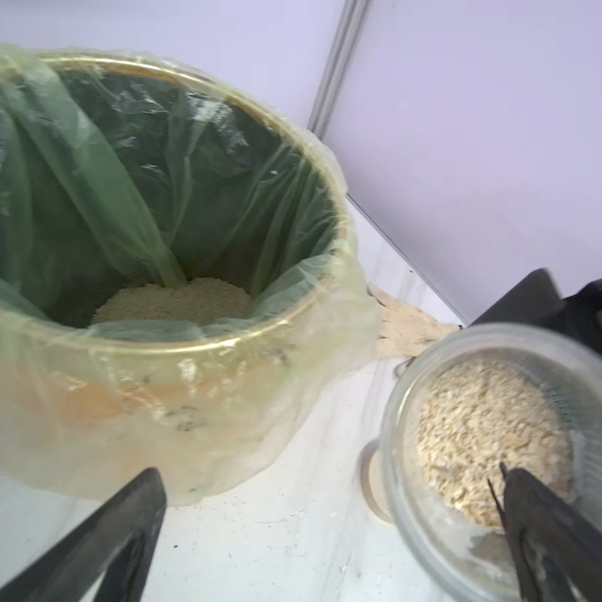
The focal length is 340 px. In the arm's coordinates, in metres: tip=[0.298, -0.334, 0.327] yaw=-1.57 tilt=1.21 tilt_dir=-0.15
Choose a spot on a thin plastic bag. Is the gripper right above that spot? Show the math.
Thin plastic bag: at (74, 174)
Going straight down, the gripper lands at: (217, 572)
Offset right in the image: about -0.168 m
Offset up in the image: about 0.198 m
Image right, in the arm's axes = (cos(yaw), sin(yaw)) = (cos(-1.57), sin(-1.57)) = (0.001, -1.000)
Image up, in the arm's axes = (-sin(yaw), cos(yaw)) = (1.000, 0.001)
Move = offset right * image right + offset up * image up = -0.168 * (0.001, -1.000) + 0.198 * (1.000, 0.001) = (0.198, 0.168) m
New position = tip + move = (0.298, -0.334) + (0.198, 0.168) = (0.496, -0.166) m
Length of the move = sqrt(0.198^2 + 0.168^2) = 0.260 m
Lined up (within 0.02 m)? 0.260 >= 0.02, so no
